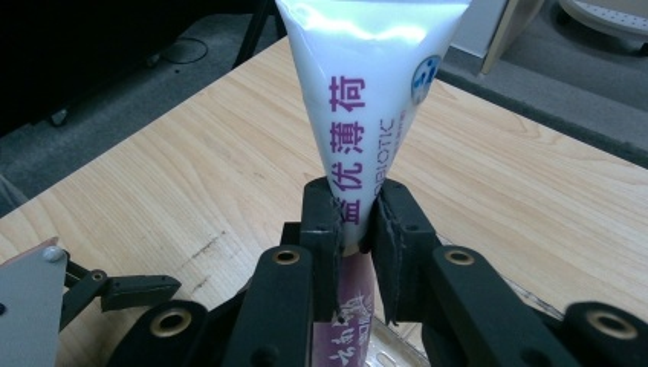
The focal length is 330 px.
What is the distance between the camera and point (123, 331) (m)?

0.21m

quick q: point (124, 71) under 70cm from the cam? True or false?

false

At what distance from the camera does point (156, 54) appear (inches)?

56in

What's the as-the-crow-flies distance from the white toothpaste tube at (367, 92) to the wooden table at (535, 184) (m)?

0.27m

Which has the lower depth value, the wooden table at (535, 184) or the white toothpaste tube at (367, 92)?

the white toothpaste tube

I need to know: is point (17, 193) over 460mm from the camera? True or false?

true

